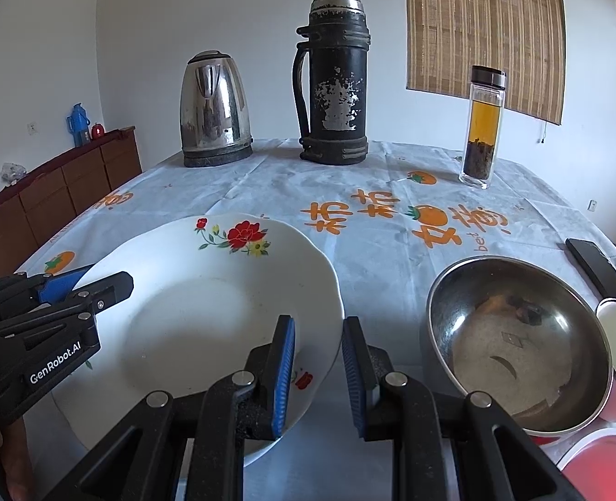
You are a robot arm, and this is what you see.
Along the camera's viewing axis, the cloth-covered table @ (266, 183) is 43.8 centimetres out.
From the look of it, the worn black thermos @ (332, 81) is 42.6 centimetres from the camera.
In this image, the depth of point (407, 45) is roughly 130.8 centimetres.
